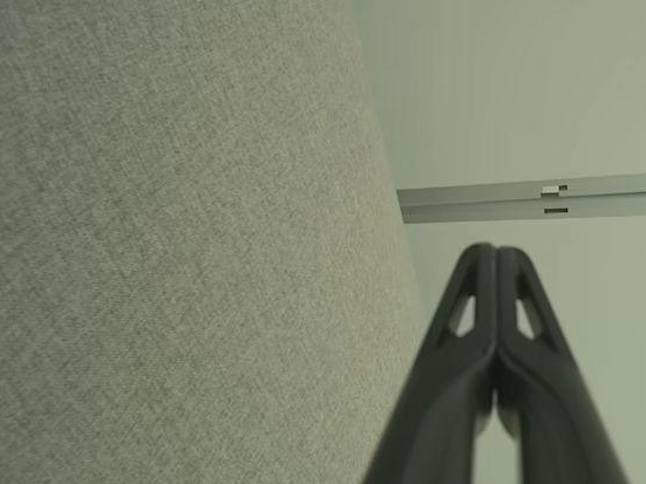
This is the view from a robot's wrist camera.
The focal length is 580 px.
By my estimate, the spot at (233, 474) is 9.1 in from the camera.
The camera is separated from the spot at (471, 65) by 28.0 in.
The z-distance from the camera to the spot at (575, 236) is 31.8 in.
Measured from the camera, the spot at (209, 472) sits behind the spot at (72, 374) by 1.9 in.
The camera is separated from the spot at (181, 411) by 8.1 in.
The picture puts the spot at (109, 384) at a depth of 7.2 in.
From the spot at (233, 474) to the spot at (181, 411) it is 1.6 in.
